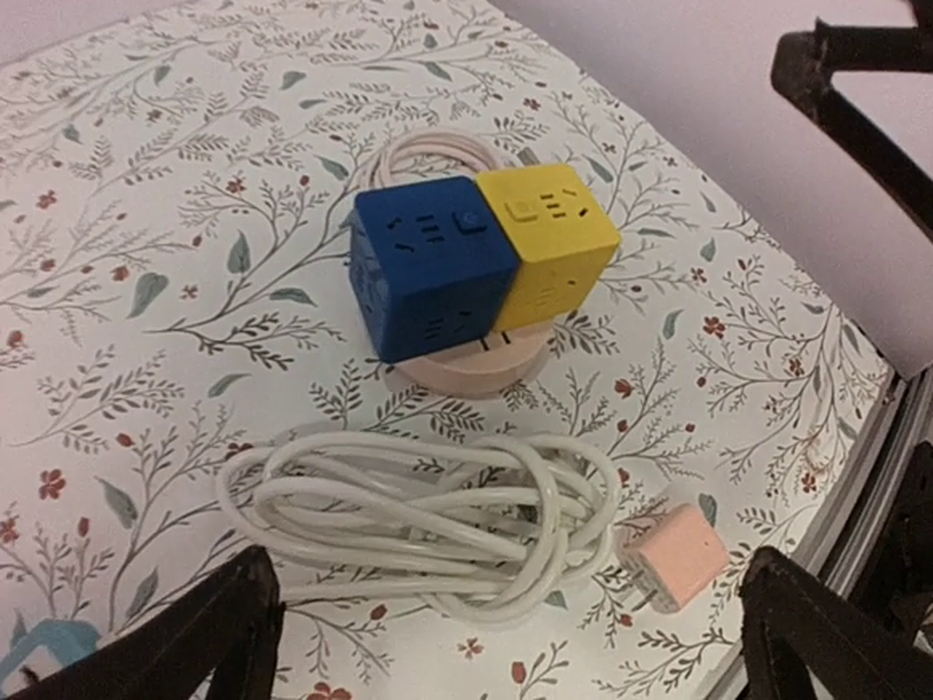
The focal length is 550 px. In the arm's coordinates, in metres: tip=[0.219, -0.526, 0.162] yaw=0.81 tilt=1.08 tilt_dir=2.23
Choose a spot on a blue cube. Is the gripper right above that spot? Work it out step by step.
Blue cube: at (434, 259)
Where the gripper would land: (409, 622)
Error right in the picture ≈ -0.012 m (measured parallel to the ground, though from here the point appears right of the landing spot)
Error up in the picture ≈ 0.136 m
Picture right, in the arm's axes = (cos(yaw), sin(yaw)) = (cos(0.81), sin(0.81)) = (0.689, 0.724)
Picture up, in the arm's axes = (-sin(yaw), cos(yaw)) = (-0.724, 0.689)
Move = error right × picture right + error up × picture up = -0.012 × (0.689, 0.724) + 0.136 × (-0.724, 0.689) = (-0.107, 0.085) m
New position = tip + move = (0.219, -0.526) + (-0.107, 0.085) = (0.112, -0.441) m
Length of the move = √((-0.107)² + 0.085²) = 0.137 m
Lined up (within 0.02 m)? 0.137 ≥ 0.02, so no
